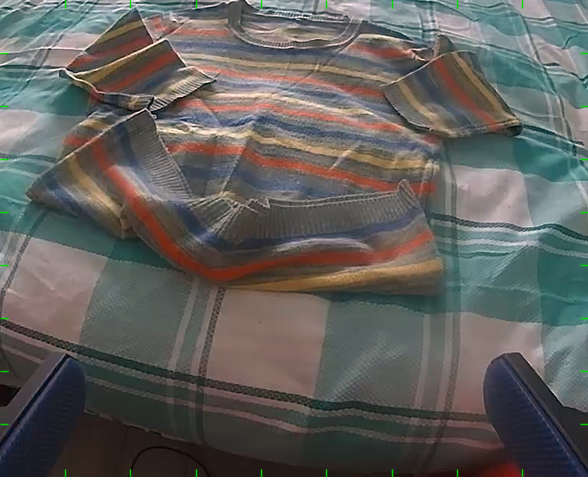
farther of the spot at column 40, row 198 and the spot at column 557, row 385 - the spot at column 40, row 198
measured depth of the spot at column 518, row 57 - 57.7cm
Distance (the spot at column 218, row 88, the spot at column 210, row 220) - 21.2cm
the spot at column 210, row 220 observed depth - 34.6cm
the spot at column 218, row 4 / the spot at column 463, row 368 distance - 56.2cm
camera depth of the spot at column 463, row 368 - 30.9cm
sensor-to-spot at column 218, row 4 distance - 60.2cm
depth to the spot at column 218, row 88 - 49.3cm
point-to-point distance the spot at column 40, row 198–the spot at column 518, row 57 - 62.0cm
